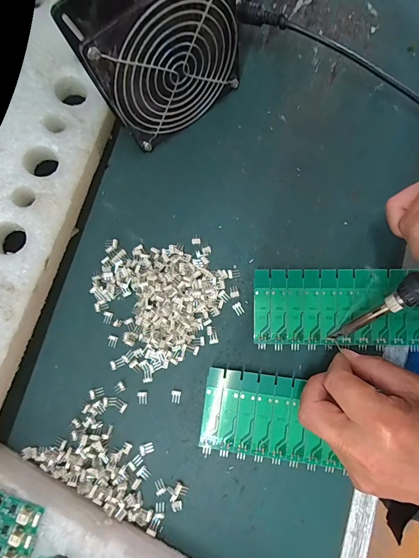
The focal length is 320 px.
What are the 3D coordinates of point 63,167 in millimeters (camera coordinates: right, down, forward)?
(-121, -94, 283)

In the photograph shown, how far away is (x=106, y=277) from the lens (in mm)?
298

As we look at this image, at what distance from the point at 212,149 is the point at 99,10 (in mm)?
130

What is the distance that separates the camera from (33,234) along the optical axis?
0.272m

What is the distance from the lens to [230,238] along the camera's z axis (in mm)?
295

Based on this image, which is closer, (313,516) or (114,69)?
(114,69)

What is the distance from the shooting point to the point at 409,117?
0.291 m

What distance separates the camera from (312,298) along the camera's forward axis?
26.7cm

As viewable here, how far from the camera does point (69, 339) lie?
0.297m

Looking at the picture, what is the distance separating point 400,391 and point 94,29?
1.051 feet

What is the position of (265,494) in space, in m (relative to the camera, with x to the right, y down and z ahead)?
(0.047, 0.174, 0.257)

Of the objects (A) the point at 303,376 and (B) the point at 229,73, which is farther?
(B) the point at 229,73

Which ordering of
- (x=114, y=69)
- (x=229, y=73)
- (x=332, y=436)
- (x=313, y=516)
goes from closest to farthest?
(x=332, y=436) < (x=114, y=69) < (x=313, y=516) < (x=229, y=73)

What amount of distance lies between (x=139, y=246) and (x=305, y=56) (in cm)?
25.0

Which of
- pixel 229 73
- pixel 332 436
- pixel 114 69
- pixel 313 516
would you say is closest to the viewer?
pixel 332 436

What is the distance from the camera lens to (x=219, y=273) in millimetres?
288

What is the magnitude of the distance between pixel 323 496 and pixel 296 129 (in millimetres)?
323

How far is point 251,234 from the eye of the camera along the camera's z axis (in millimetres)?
294

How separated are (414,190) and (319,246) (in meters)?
0.087

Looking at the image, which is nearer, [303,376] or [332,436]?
[332,436]

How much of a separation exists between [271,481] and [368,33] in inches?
16.98

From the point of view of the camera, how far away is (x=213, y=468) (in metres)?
0.266

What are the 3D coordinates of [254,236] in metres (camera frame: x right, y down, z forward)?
(0.042, -0.039, 0.293)
